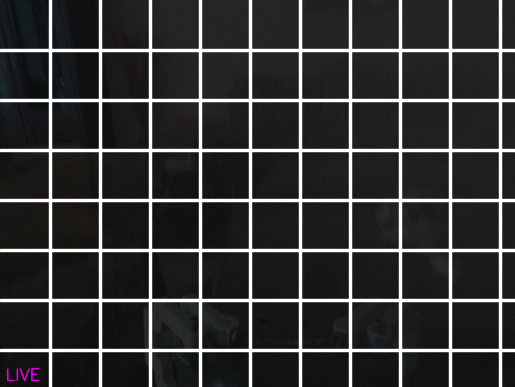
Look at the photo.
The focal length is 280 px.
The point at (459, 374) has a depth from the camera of 0.53 metres.
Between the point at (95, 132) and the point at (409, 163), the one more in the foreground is the point at (409, 163).
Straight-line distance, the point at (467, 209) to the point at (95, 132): 2.60 metres.
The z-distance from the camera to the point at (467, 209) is 1.04 metres.
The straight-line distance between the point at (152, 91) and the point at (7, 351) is 2.25 metres.
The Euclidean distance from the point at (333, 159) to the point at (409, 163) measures 0.56 metres.
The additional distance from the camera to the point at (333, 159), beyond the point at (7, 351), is 1.66 metres.
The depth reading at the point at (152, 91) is 2.58 metres.
